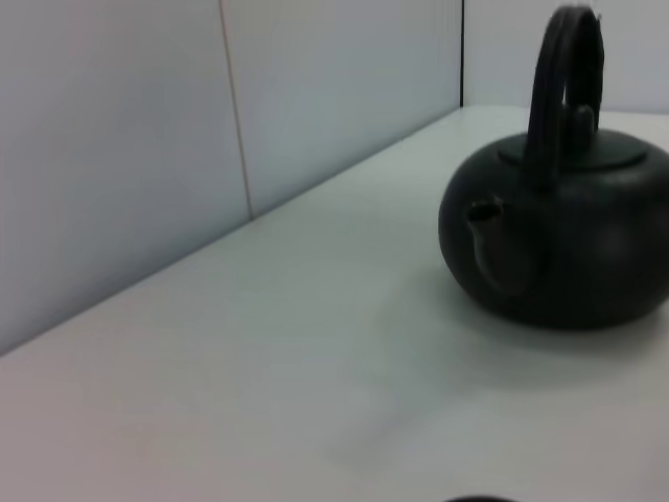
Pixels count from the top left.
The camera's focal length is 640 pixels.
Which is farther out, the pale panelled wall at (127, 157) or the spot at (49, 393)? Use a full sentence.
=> Seen from the camera, of the pale panelled wall at (127, 157) and the spot at (49, 393) the further one is the pale panelled wall at (127, 157).
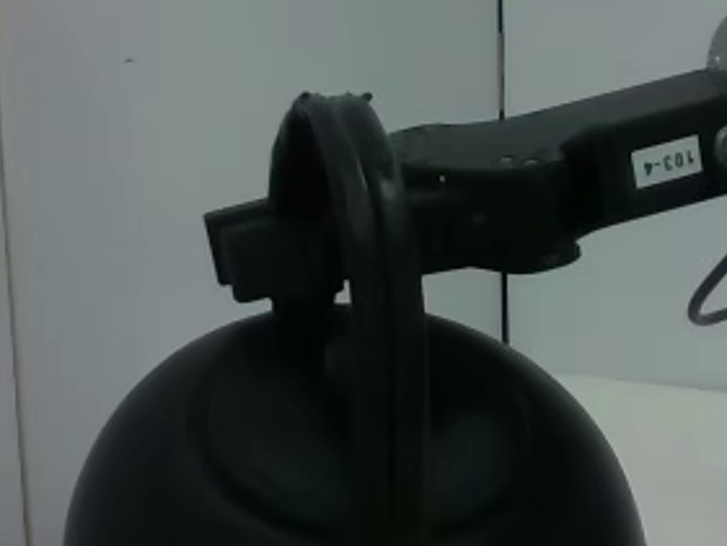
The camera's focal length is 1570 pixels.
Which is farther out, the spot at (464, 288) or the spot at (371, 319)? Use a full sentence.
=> Seen from the camera, of the spot at (464, 288) and the spot at (371, 319) the further one is the spot at (464, 288).
